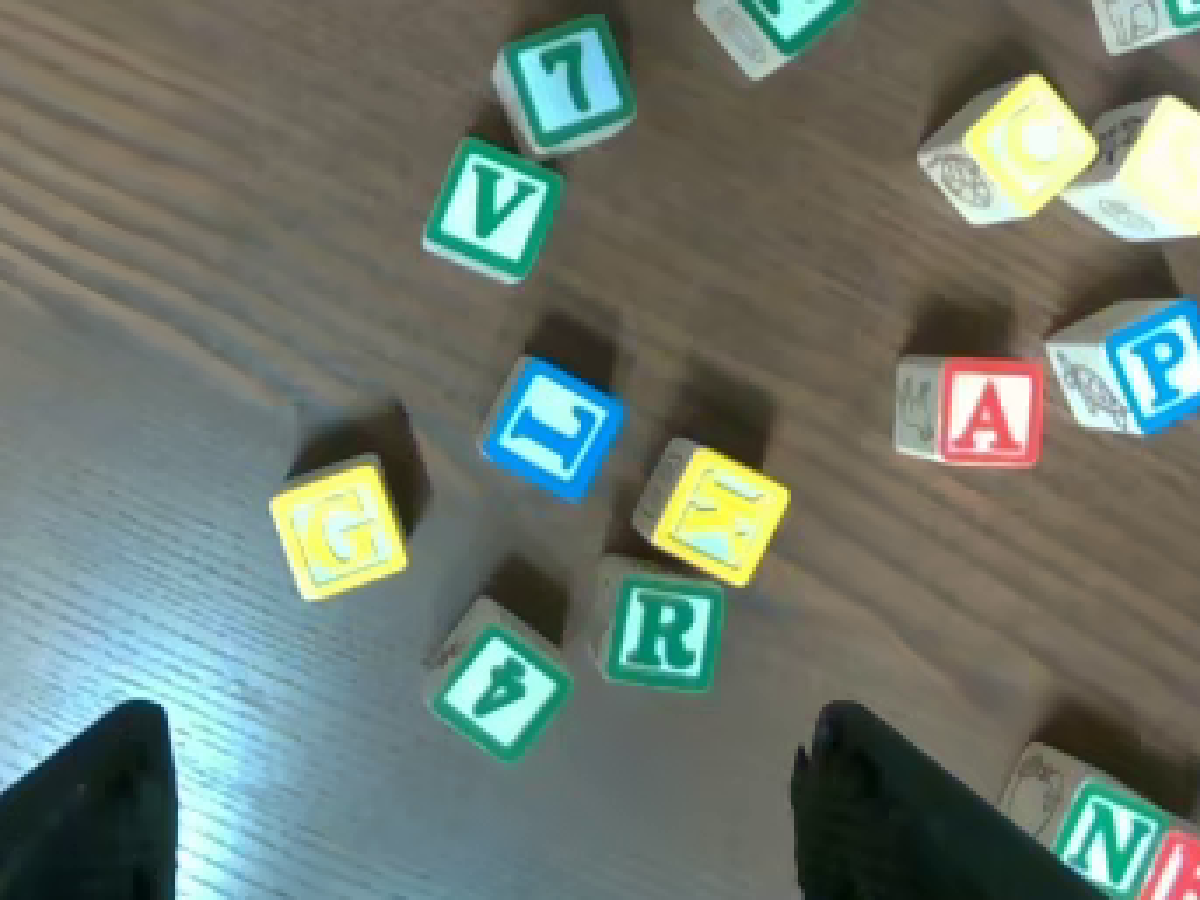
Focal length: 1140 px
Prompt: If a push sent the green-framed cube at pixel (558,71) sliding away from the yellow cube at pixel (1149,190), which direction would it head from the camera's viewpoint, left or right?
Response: left

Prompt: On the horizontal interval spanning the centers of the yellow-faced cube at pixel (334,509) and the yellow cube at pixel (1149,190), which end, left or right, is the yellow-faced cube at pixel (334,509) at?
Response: left

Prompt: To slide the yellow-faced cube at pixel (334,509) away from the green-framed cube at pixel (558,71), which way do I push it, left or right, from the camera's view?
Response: left

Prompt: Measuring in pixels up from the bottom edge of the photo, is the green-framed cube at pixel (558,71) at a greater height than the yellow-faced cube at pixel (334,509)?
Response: yes

